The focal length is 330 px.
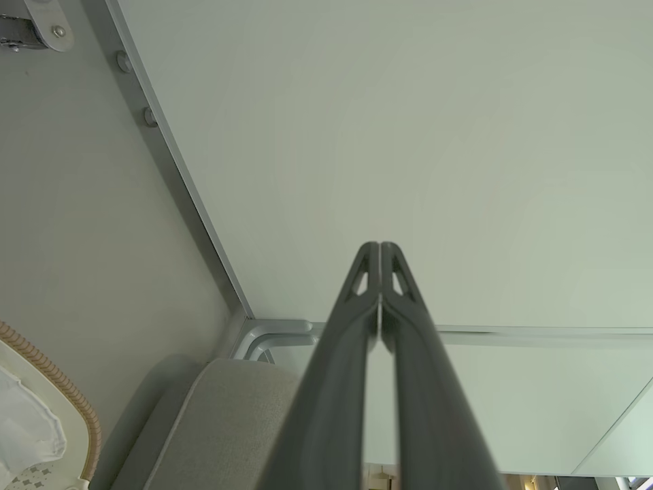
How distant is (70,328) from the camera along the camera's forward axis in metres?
0.532

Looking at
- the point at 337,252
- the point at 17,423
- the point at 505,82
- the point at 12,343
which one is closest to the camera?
the point at 12,343

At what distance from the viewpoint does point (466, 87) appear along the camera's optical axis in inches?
18.13

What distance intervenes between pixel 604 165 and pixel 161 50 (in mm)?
730

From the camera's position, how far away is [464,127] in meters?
0.497

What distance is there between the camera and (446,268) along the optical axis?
0.685 m

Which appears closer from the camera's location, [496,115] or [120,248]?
[496,115]

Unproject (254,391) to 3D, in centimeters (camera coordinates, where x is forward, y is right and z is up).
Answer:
(65.3, -13.3, -27.7)

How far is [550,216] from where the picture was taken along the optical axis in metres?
0.550

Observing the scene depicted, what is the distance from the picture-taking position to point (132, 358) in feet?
2.106

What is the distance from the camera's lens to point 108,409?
1.941ft

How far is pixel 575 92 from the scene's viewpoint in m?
0.422

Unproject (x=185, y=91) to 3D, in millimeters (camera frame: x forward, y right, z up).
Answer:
(568, -233, 256)

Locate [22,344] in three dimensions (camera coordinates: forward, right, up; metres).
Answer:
(0.333, -0.283, -0.092)

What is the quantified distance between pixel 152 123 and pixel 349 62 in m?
0.423

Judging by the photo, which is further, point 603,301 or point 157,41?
point 603,301

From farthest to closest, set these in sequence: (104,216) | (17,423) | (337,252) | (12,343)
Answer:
(337,252), (104,216), (17,423), (12,343)

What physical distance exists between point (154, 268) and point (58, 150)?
10.53 inches

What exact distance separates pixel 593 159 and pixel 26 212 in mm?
830

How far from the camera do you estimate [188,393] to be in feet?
2.225

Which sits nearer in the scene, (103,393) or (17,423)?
(17,423)

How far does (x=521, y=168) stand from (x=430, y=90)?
0.662ft

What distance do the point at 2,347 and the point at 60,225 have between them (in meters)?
0.249
